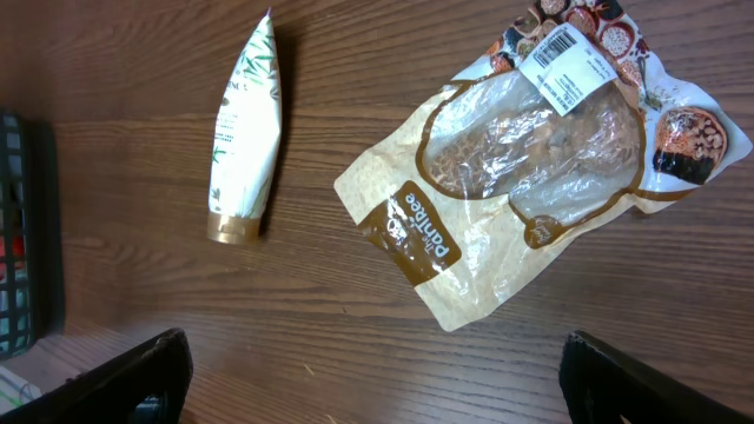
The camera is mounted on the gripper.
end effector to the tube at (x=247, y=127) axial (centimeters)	27.1
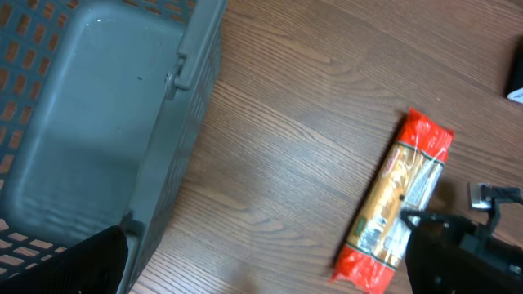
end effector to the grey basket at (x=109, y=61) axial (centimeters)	35.9
